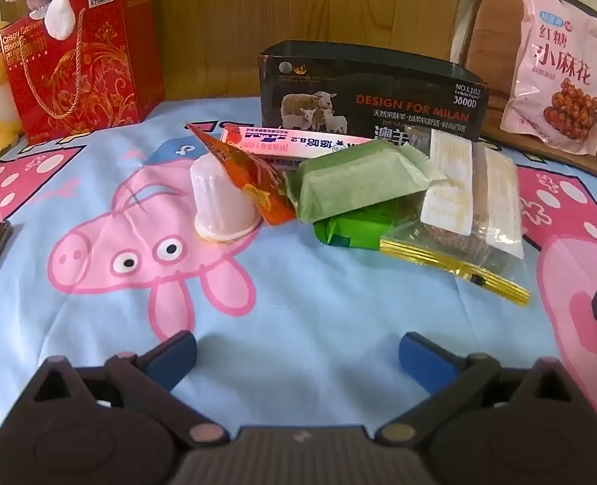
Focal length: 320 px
How far away from the viewer does the red gift box @ (86, 61) sit (cm)?
Answer:
28.3
Depth reading at the cartoon-pig cloth @ (294, 310) (cm)?
Answer:
16.3
Measured from the camera, is pixel (536, 391) farther than the green packet @ (359, 179)?
Answer:
No.
In three-dimensional space, how far apart are the brighter green wrapper @ (354, 230) and pixel (285, 344) (cm)?
Answer:
7.4
How far away from the viewer does the black box @ (374, 93) sit (cm)?
Answer:
23.8
What is the depth value of the red-orange sachet @ (246, 175) (cm)?
Answer:
15.2
depth of the pink bar @ (294, 141)
Answer in cm.
Answer:
21.1
Check whether the distance from the camera to the brighter green wrapper @ (354, 230) is below 36 cm.
Answer:
Yes.
